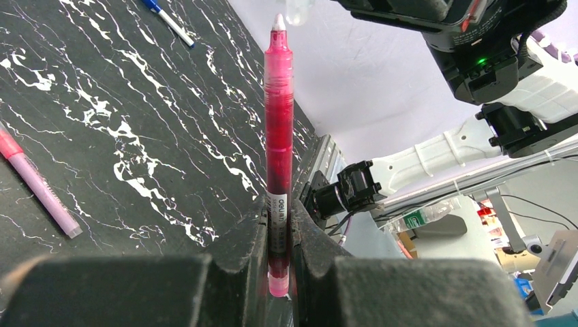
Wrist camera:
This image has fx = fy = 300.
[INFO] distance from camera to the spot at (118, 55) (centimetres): 37
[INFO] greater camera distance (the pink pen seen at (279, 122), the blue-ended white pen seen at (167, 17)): blue-ended white pen
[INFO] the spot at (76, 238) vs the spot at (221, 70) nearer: spot at (76, 238)
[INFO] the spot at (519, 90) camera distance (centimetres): 32
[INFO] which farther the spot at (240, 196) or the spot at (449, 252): spot at (449, 252)
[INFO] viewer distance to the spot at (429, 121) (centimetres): 77
